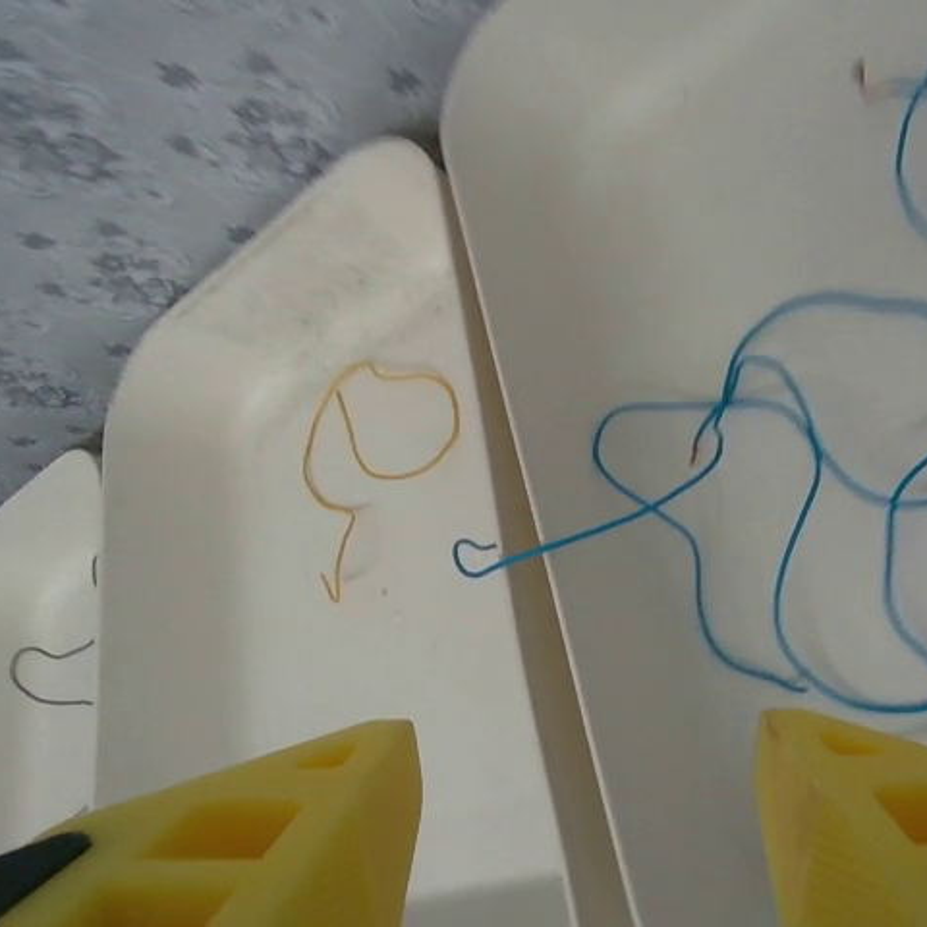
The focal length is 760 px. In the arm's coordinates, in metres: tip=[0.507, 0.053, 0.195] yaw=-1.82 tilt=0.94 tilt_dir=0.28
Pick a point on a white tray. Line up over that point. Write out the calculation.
White tray: pixel (673, 165)
Where the gripper would land: (907, 727)
Offset right in the image ≈ -0.056 m
Offset up in the image ≈ 0.224 m
Image right, in the arm's axes = (cos(yaw), sin(yaw)) = (cos(-1.82), sin(-1.82)) = (-0.247, -0.969)
Image up, in the arm's axes = (-sin(yaw), cos(yaw)) = (0.969, -0.247)
Move = offset right · image right + offset up · image up = -0.056 · (-0.247, -0.969) + 0.224 · (0.969, -0.247) = (0.231, -0.001) m
Target = tip + move = (0.507, 0.053) + (0.231, -0.001) = (0.738, 0.052) m
Length of the move = √(0.231² + (-0.001)²) = 0.231 m
Already lined up (within 0.02 m)? 0.231 ≥ 0.02, so no
